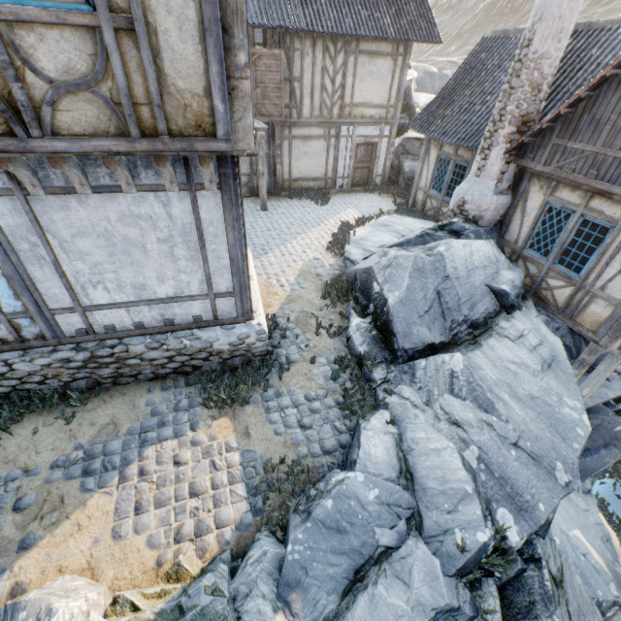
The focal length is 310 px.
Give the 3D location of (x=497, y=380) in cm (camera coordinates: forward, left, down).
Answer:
(586, -353, 133)

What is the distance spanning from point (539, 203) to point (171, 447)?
9875 millimetres

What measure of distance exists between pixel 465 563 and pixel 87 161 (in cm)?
654

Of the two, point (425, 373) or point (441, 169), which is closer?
point (425, 373)

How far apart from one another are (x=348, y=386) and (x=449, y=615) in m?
3.29

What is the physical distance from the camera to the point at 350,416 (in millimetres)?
5453

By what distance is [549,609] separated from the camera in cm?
373

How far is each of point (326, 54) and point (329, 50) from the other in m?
0.16

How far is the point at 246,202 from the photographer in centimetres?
1372

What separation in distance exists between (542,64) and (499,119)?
1.22 meters

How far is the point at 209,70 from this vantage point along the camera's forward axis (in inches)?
119

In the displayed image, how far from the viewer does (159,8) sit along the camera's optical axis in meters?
2.73

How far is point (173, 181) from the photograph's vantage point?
13.3 feet

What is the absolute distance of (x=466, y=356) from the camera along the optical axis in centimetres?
641

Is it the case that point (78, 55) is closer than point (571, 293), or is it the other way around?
point (78, 55)

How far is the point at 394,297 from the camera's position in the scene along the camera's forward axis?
258 inches

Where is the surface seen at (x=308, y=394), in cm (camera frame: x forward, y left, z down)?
(579, 5, 156)

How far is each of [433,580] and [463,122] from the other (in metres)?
12.2

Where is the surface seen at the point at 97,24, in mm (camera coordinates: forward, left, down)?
(2684, 1841, -2470)

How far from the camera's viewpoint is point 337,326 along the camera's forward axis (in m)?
7.36

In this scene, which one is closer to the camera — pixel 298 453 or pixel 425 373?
pixel 298 453

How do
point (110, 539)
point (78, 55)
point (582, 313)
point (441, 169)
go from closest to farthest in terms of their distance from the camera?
point (78, 55) < point (110, 539) < point (582, 313) < point (441, 169)

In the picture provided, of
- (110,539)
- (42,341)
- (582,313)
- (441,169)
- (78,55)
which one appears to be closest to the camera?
(78,55)
